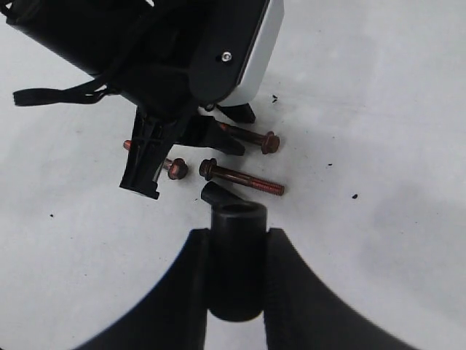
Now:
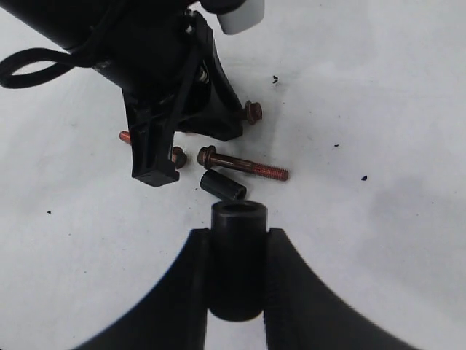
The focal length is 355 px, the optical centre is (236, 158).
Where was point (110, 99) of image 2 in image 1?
[116, 108]
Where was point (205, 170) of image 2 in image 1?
[206, 181]
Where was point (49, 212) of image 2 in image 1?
[51, 215]
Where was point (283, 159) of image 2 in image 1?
[280, 174]
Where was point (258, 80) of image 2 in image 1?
[259, 99]
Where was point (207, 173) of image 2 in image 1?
[208, 184]
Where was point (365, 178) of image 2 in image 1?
[355, 196]
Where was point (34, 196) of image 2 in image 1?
[36, 199]
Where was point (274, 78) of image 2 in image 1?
[274, 97]
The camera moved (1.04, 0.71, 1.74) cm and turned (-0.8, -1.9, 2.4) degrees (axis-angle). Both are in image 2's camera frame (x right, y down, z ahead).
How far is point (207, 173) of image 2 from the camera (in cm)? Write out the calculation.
Match in image 1: (208, 184)
Lens distortion: small
Without the rotation = (208, 184) rotated by (0.8, 1.9, -2.4) degrees = (221, 180)
Disparity in x = 221 - 207 = 14 px
Pixels from centre = 221 - 236 = -15 px
Depth = (focal length * move right - pixels from centre * move ahead) / disparity = (355 * 1.04 - (-15) * 1.74) / 14 = (369.2 - (-26.1)) / 14 = 395.3 / 14 = 28.2 cm
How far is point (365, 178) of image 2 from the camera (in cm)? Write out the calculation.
Match in image 1: (355, 196)
Lens distortion: small
Without the rotation = (355, 196) rotated by (0.8, 1.9, -2.4) degrees = (369, 186)
Disparity in y = 186 - 178 = 8 px, too small to triangulate
Depth by eye ~ 26.0 cm
